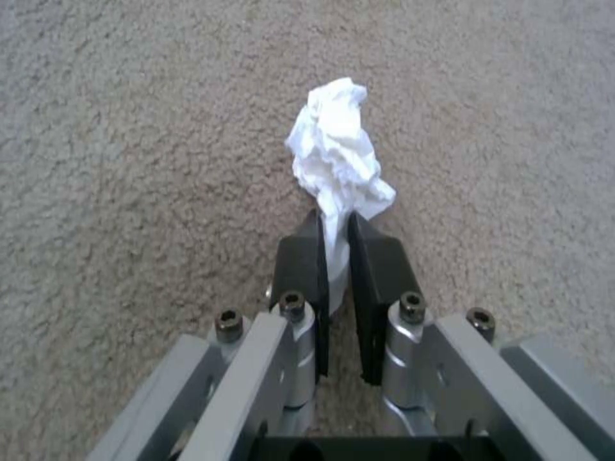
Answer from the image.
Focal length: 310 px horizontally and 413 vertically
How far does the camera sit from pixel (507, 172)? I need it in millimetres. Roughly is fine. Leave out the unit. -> 147
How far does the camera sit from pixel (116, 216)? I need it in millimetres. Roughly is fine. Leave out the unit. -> 111
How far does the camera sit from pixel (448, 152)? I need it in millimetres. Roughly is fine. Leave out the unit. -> 146
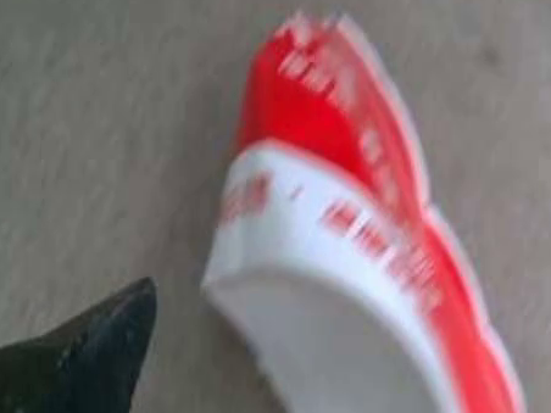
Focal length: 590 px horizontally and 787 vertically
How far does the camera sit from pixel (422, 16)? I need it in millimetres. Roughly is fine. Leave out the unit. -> 246
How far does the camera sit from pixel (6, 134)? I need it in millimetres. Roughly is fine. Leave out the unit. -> 178
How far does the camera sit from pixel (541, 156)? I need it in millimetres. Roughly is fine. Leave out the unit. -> 257
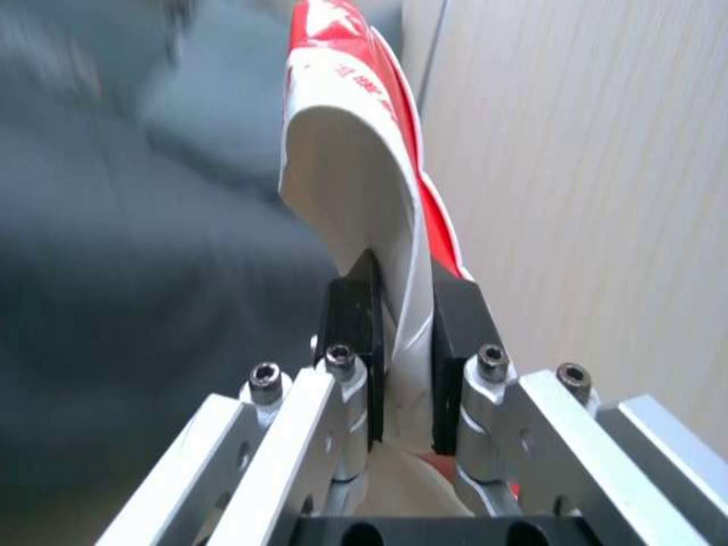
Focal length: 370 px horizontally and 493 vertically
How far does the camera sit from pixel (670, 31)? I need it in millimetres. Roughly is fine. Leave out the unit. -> 466
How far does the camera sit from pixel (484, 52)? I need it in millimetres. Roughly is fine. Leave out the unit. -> 677
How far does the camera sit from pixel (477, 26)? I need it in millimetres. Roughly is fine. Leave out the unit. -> 688
